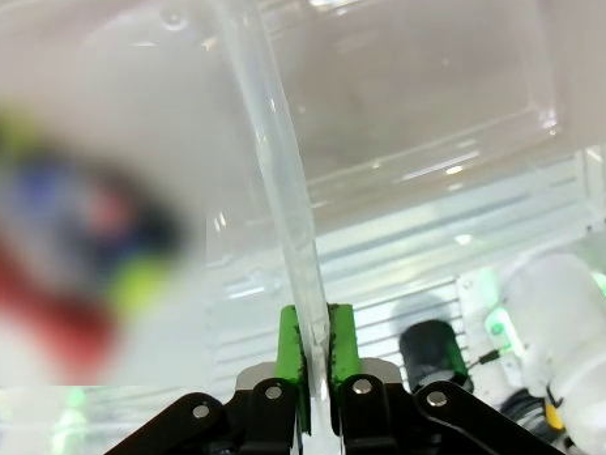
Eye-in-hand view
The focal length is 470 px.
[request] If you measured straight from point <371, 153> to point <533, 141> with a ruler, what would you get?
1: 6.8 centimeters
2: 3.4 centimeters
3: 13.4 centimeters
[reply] 3: 13.4 centimeters
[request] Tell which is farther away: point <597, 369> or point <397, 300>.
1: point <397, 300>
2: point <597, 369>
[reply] 1: point <397, 300>
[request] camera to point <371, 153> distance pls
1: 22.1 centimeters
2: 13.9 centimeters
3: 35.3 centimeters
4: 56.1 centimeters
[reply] 3: 35.3 centimeters
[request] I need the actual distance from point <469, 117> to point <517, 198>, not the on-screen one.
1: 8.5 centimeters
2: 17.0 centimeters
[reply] 1: 8.5 centimeters
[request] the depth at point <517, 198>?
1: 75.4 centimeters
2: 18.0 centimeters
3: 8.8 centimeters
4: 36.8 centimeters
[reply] 4: 36.8 centimeters
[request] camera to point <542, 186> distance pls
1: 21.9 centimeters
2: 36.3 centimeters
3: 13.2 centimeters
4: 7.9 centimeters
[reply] 2: 36.3 centimeters
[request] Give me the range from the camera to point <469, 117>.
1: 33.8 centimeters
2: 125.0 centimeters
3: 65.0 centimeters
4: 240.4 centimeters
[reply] 1: 33.8 centimeters
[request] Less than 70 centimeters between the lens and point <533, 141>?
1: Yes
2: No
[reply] 1: Yes
